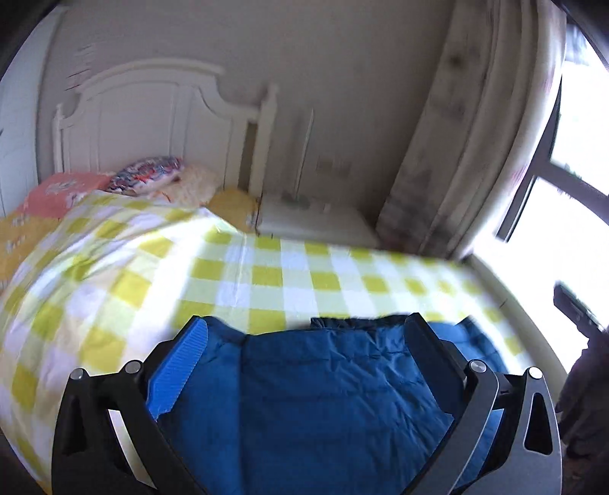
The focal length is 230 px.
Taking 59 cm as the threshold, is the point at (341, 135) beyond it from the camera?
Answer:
yes
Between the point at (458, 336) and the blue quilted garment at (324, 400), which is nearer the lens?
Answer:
the blue quilted garment at (324, 400)
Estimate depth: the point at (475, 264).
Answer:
64.1 cm
